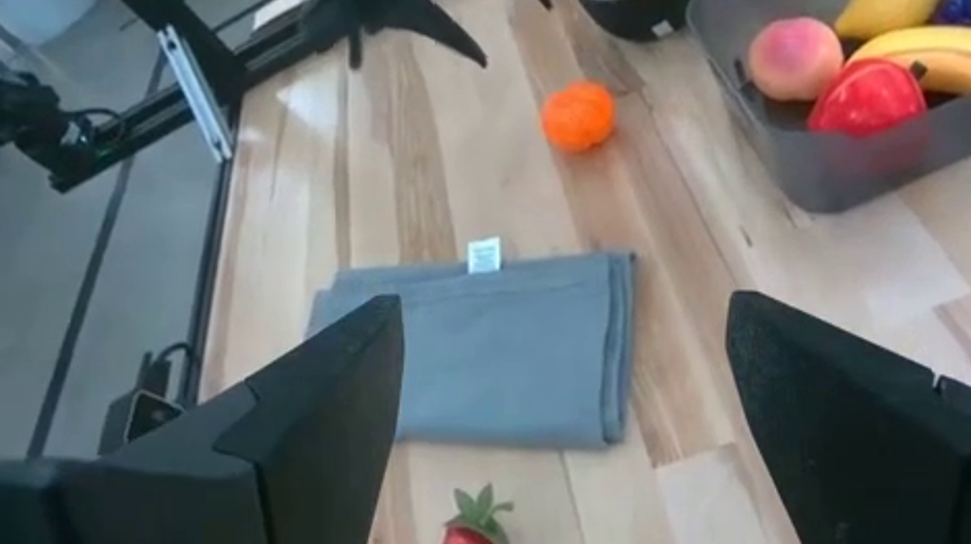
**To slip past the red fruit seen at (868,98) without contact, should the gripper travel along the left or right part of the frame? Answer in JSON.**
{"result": "left"}

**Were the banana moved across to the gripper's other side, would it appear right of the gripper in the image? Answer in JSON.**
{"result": "no"}

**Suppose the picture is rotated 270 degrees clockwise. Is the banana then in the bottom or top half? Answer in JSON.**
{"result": "top"}

